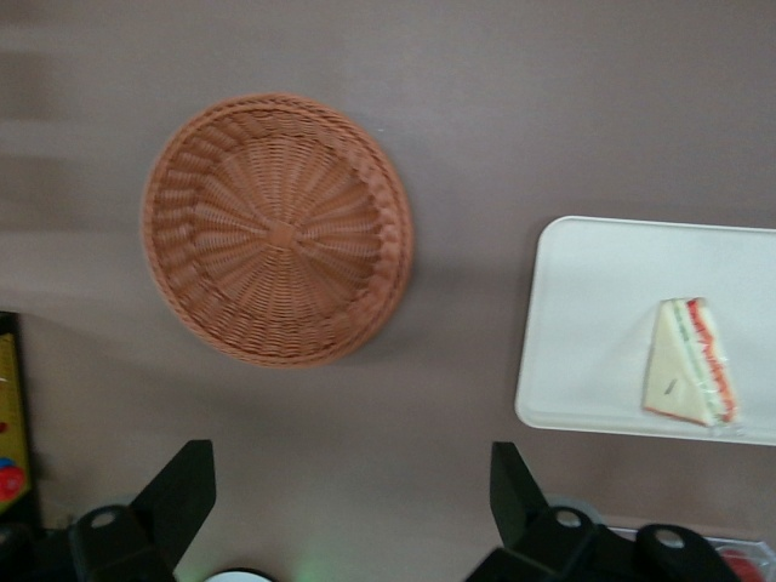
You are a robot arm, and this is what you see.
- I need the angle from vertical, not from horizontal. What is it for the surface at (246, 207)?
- 89°.
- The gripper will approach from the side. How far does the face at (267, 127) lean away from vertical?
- 35°.
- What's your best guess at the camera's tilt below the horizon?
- 76°.
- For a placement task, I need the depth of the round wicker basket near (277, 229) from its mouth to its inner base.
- 0.047 metres.
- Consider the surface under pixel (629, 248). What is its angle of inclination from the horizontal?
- 0°.
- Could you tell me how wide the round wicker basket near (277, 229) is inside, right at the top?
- 0.275 metres.
